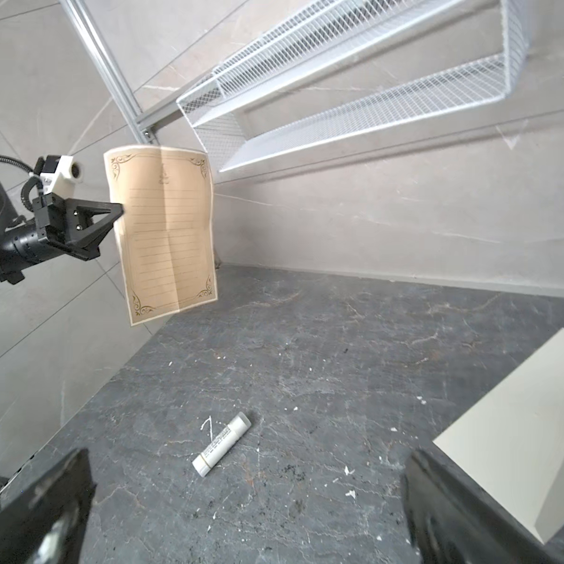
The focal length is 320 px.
### To place a cup beside the cream-white rectangular paper envelope at [555, 429] on the side away from the small white cylindrical glue-stick tube at [204, 463], should it go left or right of the cream-white rectangular paper envelope at [555, 429] in the image?
right

### If the image were rotated a full 360 degrees, which side would the cream-white rectangular paper envelope at [555, 429] be on, left or right?
right

